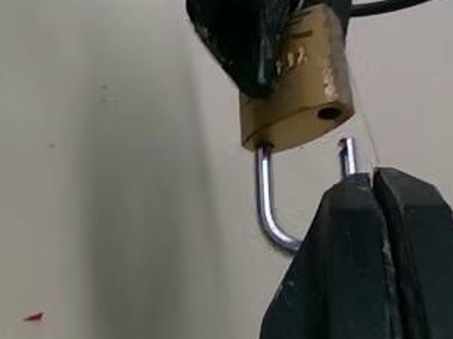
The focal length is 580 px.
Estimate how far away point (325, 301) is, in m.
0.066
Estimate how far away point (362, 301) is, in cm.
6.5
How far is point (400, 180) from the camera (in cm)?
8.9
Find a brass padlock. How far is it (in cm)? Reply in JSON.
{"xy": [310, 100], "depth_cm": 11.5}
